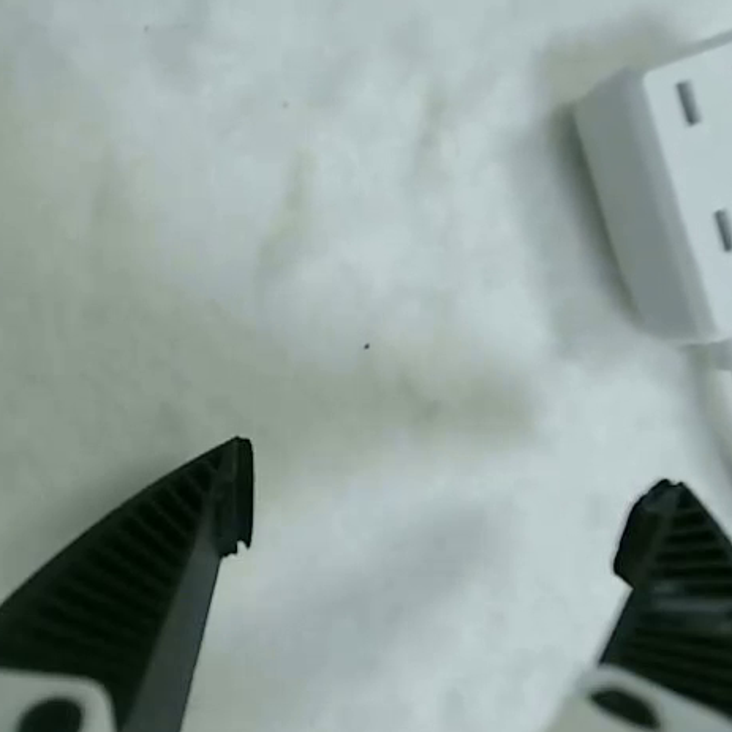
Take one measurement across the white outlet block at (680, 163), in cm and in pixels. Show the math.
True size ~ 4.8 cm
Endpoints: (680, 59), (680, 339)
Size in pixels = 339 - 59 = 280 px
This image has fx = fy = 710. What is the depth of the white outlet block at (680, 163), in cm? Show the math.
Distance from the camera = focal length * true size / size in pixels = 710 * 4.8 / 280 = 12.2 cm
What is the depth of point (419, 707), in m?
0.14
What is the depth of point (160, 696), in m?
0.09
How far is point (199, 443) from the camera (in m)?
0.14
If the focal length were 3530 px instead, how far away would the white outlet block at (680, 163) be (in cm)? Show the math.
Distance from the camera = focal length * true size / size in pixels = 3530 * 4.8 / 280 = 60.5 cm
